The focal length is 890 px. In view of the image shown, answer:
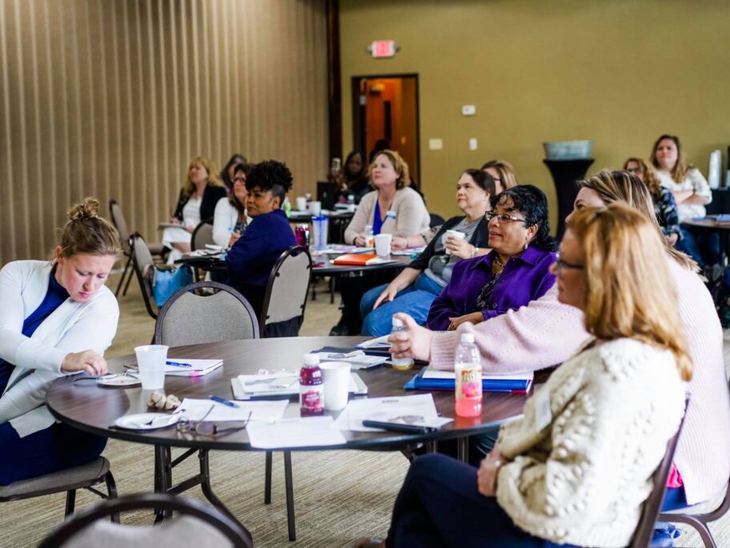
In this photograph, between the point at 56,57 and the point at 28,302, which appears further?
the point at 56,57

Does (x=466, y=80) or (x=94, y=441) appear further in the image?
(x=466, y=80)

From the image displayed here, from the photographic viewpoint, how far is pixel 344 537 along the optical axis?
2956 mm

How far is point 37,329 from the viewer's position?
251 centimetres

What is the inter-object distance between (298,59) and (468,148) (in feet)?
8.69

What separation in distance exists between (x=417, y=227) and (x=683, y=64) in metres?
6.98

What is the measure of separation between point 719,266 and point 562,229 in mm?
5284

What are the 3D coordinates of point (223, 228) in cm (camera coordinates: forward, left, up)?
(596, 94, 30)

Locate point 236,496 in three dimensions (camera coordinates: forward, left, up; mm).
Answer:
(3316, 476, -826)

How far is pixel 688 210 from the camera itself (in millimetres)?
7409

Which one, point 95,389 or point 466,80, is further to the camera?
point 466,80

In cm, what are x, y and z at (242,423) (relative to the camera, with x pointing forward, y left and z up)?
(197, 27, -33)

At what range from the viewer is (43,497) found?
329 centimetres

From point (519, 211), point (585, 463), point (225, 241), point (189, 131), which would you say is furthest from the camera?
point (189, 131)

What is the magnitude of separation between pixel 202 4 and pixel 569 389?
9.88 meters

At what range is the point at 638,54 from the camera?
1140 cm

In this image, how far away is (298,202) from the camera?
28.1ft

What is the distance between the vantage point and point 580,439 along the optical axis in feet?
4.99

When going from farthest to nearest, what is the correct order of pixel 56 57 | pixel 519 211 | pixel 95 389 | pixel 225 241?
pixel 56 57 → pixel 225 241 → pixel 519 211 → pixel 95 389

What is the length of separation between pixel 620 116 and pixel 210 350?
9862mm

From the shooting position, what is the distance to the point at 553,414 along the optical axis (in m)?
1.60

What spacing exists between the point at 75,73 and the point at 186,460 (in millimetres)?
6249

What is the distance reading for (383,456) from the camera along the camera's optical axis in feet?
12.3
